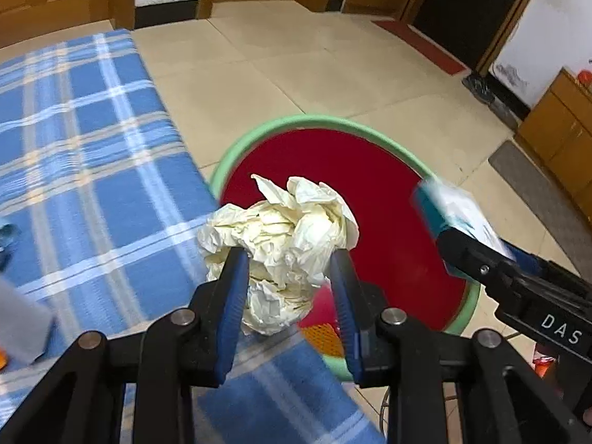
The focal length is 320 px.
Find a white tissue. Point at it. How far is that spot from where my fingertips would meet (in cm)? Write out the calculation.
Where the fingertips would meet: pixel (292, 258), depth ≈ 13.1 cm
White tissue: pixel (289, 233), depth ≈ 11.8 cm
Ahead = object depth - fingertip depth = 11.8 - 13.1 = -1.3 cm
Right of the fingertips ≈ -0.1 cm
Down from the fingertips ≈ -1.3 cm
Total distance = √(ahead² + right² + down²) = √((-1.3)² + (-0.1)² + (-1.3)²) = 1.8 cm
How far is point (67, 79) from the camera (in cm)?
23.7
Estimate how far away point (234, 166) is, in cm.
26.0
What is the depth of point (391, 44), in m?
2.030
